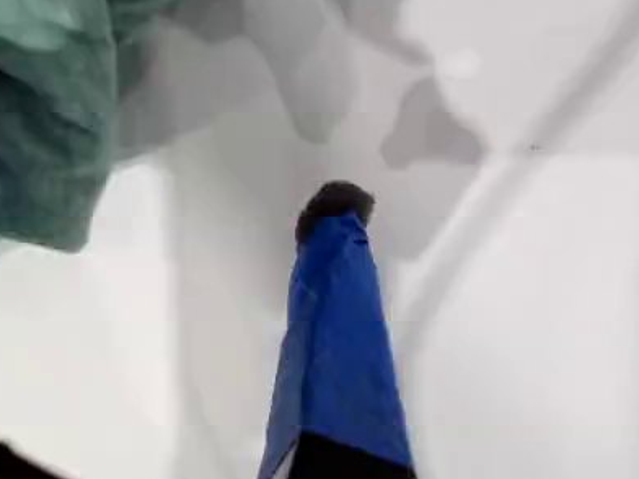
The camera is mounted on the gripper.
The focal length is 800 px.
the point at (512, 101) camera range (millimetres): 222
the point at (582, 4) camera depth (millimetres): 209
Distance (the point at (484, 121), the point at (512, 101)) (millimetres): 9
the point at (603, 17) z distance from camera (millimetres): 209
